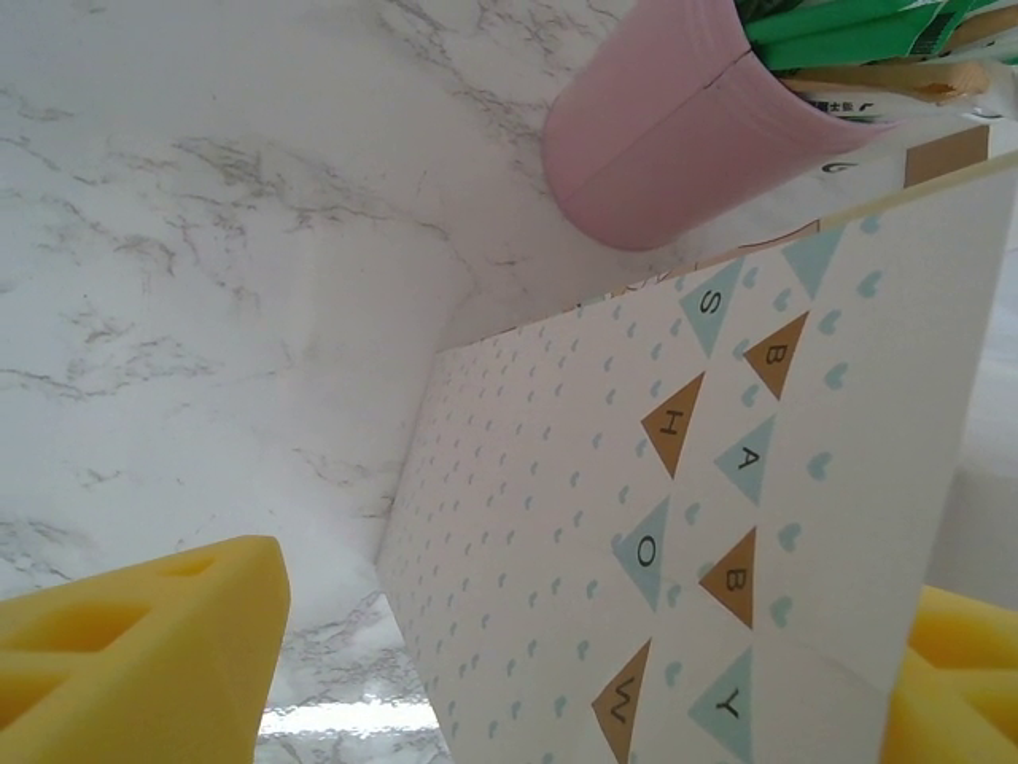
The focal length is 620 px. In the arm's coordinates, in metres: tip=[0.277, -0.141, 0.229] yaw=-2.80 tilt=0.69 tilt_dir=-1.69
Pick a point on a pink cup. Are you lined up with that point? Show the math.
Pink cup: pixel (676, 128)
Where the gripper would land if it went straight down: (360, 480)
Error right in the image ≈ 0.104 m
Error up in the image ≈ 0.142 m
Image right, in the arm's axes = (cos(yaw), sin(yaw)) = (cos(-2.80), sin(-2.80)) = (-0.942, -0.335)
Image up, in the arm's axes = (-sin(yaw), cos(yaw)) = (0.335, -0.942)
Move = error right · image right + error up · image up = 0.104 · (-0.942, -0.335) + 0.142 · (0.335, -0.942) = (-0.050, -0.169) m
Goal = tip + move = (0.277, -0.141) + (-0.050, -0.169) = (0.227, -0.310) m
Distance to move = √((-0.050)² + (-0.169)²) = 0.176 m
Lined up (within 0.02 m)? 0.176 ≥ 0.02, so no
